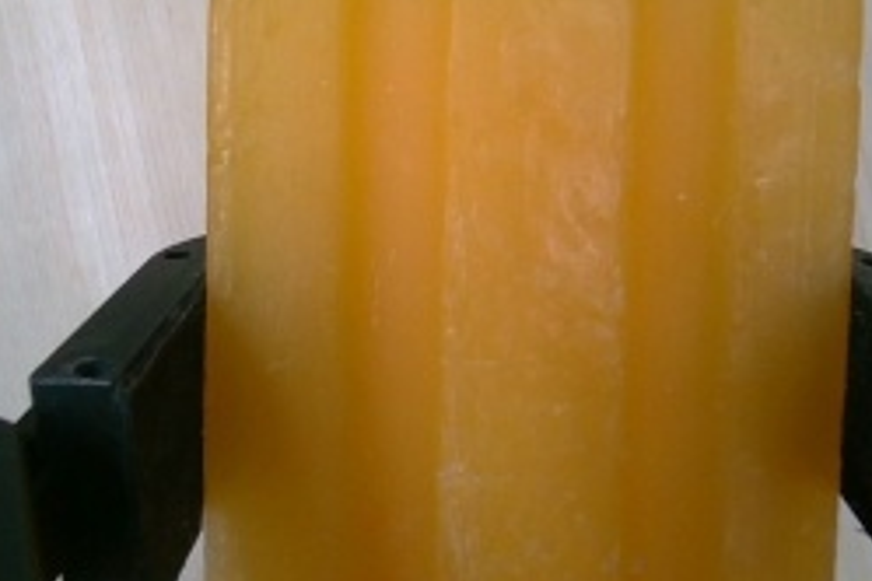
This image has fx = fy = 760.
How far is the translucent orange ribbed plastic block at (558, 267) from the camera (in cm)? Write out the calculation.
Actual size ≈ 6.4 cm
Edges: (212, 263), (849, 271)
Size in the image = √((849 − 212)² + (271 − 263)²) = 637 px
Distance = focal length × actual size / size in the image = 760 × 6.4 / 637 = 7.6 cm
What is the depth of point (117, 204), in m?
0.183
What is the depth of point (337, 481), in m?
0.075
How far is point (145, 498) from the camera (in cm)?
6.8
